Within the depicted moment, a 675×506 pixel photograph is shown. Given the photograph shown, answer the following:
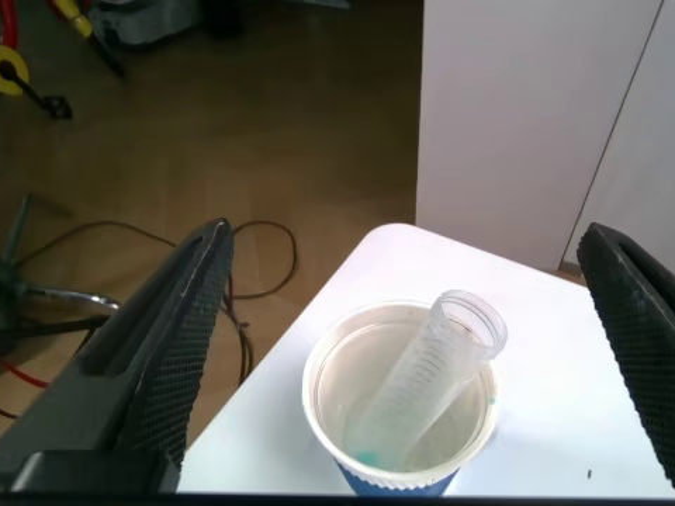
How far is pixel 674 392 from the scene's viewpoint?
7.9 centimetres

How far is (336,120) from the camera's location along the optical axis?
1.93 m

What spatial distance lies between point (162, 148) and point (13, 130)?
0.79m

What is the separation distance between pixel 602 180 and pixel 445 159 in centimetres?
35.2

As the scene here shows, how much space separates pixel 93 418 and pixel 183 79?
2.55 metres

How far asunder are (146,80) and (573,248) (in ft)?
7.17

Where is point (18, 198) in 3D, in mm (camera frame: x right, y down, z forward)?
(-1203, -205, 1777)

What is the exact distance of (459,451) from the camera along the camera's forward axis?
6.39 inches

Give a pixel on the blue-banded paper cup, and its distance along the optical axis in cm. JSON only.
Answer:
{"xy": [329, 368], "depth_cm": 18.3}

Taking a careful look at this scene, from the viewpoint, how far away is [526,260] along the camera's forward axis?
1.21 metres

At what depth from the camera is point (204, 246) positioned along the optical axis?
10.7 centimetres

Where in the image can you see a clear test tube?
(435, 373)

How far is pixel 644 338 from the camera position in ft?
0.29

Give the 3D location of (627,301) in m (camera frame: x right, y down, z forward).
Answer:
(0.064, 0.011, 0.095)

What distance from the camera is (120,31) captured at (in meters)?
2.73

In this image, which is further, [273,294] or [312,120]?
[312,120]

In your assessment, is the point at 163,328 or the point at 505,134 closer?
the point at 163,328

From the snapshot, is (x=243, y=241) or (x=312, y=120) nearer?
(x=243, y=241)

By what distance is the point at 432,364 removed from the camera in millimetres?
182
